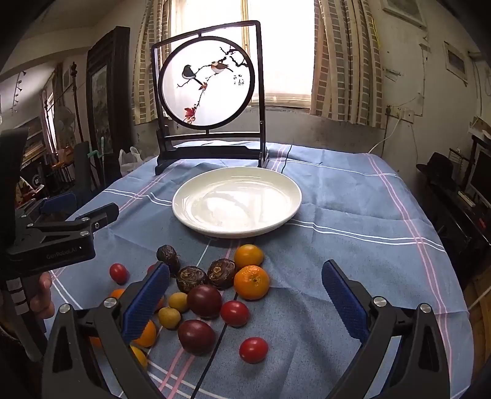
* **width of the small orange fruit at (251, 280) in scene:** 1.7 in
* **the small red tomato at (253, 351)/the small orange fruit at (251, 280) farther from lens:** the small orange fruit
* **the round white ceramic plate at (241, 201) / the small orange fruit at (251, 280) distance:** 8.3 in
